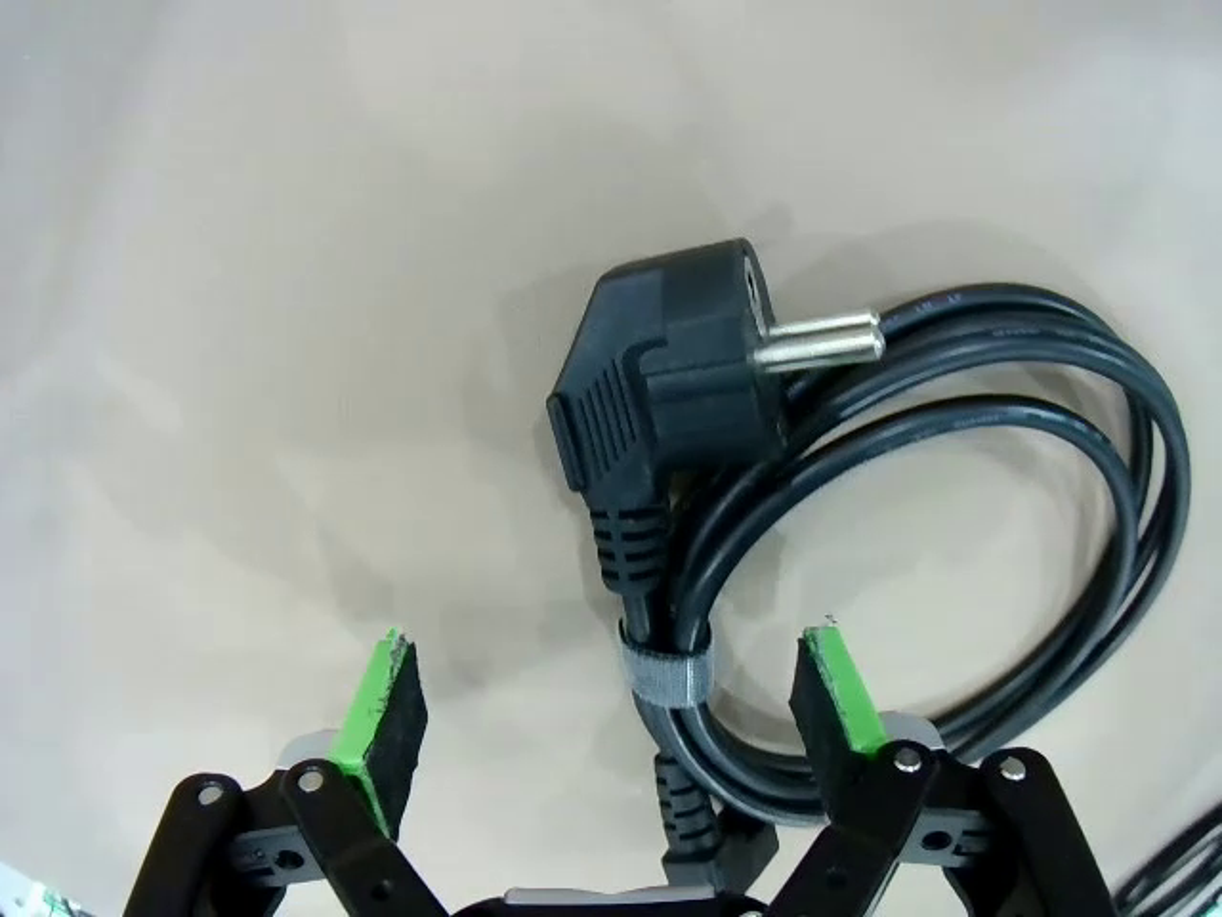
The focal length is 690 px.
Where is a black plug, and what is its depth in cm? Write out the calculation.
Position in the image: (669, 386)
Edges: (588, 305), (751, 461)
Apparent size = sqrt((751 - 588)**2 + (461 - 305)**2) = 226 px
True size ~ 3.6 cm
Distance = focal length * true size / apparent size = 690 * 3.6 / 226 = 11.0 cm
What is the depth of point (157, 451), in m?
0.13
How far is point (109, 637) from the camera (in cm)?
14.8
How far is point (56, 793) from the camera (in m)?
0.18
